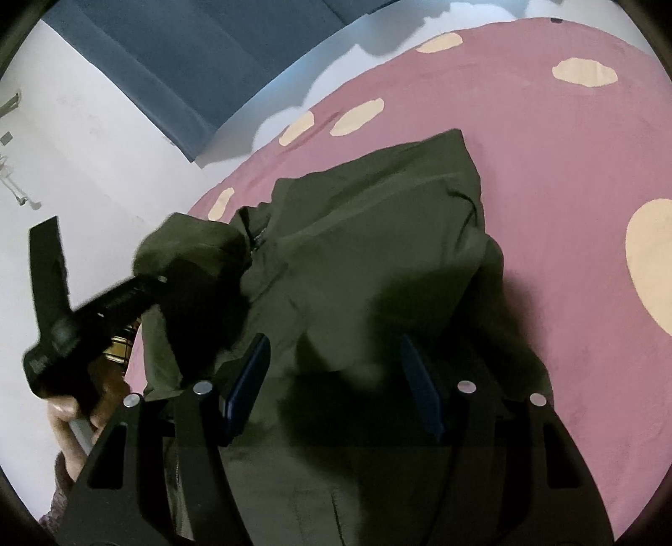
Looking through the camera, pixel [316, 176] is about 0.30 metres away.
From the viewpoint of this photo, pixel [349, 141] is 0.34 metres away.
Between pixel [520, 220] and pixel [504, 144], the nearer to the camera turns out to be pixel [520, 220].
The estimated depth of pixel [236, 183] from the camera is 0.57 metres.
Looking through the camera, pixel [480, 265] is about 0.12 metres away.
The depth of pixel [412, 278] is 0.14 metres.
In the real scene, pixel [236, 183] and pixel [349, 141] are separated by 0.35 metres, point to point.
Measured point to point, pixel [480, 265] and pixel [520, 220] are 0.05 metres apart.
